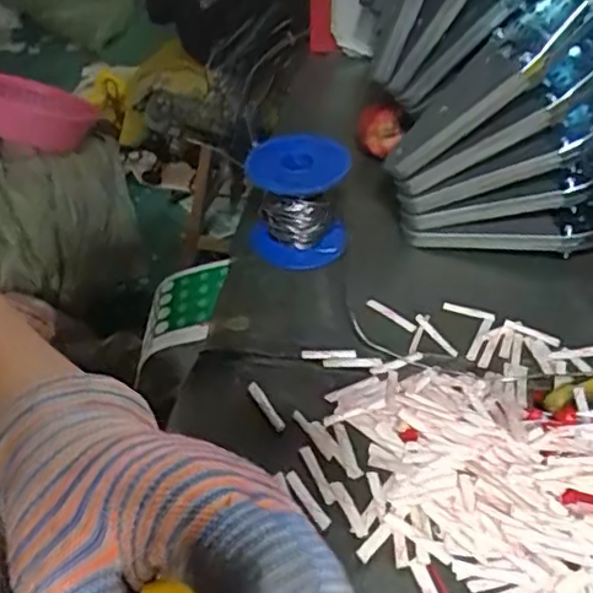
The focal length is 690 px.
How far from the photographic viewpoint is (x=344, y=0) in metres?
0.597

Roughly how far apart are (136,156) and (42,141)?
0.298 metres

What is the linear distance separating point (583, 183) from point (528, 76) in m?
0.076

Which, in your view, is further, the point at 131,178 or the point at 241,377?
the point at 131,178

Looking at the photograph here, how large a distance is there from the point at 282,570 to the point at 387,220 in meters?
0.358

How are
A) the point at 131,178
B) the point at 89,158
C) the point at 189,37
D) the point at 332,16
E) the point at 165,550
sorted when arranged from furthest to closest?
the point at 131,178, the point at 89,158, the point at 189,37, the point at 332,16, the point at 165,550

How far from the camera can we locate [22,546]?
7.47 inches

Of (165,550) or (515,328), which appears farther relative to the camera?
(515,328)

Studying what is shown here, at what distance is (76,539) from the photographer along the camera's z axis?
0.183m

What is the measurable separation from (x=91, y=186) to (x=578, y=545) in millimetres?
1581

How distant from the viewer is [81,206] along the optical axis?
1568 mm

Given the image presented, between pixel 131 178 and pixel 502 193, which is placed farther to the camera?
pixel 131 178

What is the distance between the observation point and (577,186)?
0.416m

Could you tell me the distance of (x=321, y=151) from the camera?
42.5 cm

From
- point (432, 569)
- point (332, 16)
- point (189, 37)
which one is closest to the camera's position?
point (432, 569)

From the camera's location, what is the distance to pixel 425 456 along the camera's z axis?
32.4cm

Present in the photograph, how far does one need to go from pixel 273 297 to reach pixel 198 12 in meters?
0.747

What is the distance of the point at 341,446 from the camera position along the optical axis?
0.337 metres

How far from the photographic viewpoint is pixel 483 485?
30.9 centimetres

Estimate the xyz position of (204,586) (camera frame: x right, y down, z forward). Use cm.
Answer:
(-2.2, 6.9, 16.4)

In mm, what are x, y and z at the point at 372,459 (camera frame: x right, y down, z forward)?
(36, 78, 330)

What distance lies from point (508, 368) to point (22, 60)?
2.467 meters

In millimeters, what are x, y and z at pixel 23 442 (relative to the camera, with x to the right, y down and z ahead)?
(-85, 46, 216)
